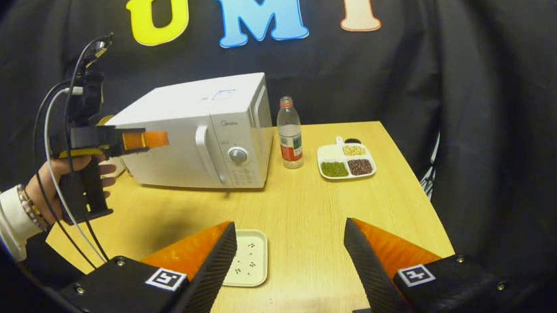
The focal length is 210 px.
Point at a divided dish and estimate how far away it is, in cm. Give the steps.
Pixel: (347, 160)
Edge pixels: (316, 161), (372, 155)
Size in the image = √((372 − 316)² + (161 − 155)²) = 56 px
Real size ≈ 16.3 cm
Depth = focal length × real size ÷ size in the image = 210 × 16.3 ÷ 56 = 61.1 cm
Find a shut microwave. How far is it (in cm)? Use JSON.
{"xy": [199, 131], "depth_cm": 42.2}
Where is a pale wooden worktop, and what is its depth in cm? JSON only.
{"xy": [320, 225], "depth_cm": 41.8}
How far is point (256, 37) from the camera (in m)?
0.723
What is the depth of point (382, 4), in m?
0.635
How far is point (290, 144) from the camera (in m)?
0.553
